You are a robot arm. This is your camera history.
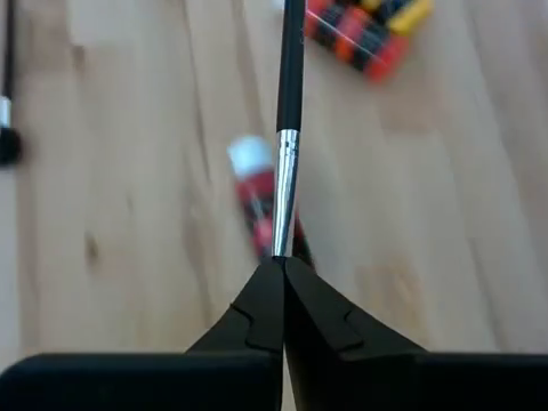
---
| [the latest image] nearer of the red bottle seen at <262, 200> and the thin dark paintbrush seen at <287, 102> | The thin dark paintbrush. |
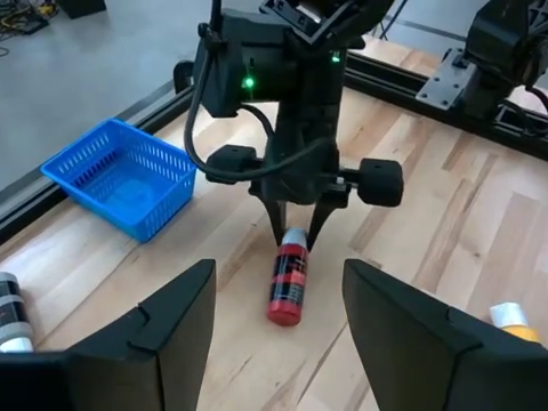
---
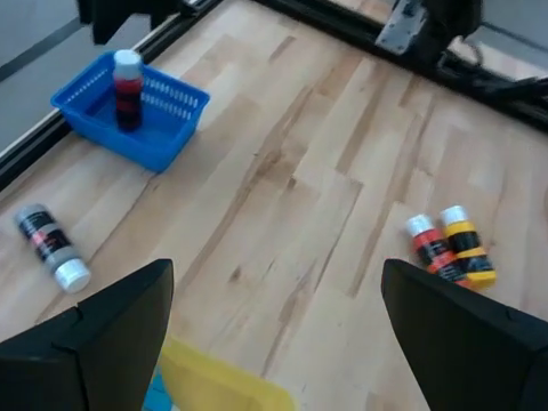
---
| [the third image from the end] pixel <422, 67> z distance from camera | 0.29 metres. |
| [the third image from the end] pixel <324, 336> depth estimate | 0.06 metres. |
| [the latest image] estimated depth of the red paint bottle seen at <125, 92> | 0.42 metres. |
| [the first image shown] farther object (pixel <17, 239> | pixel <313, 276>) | Pixel <17, 239>. |
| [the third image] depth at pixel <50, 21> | 1.82 metres. |
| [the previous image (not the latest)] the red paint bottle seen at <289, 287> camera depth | 0.35 metres. |
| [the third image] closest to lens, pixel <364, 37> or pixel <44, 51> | Pixel <364, 37>. |
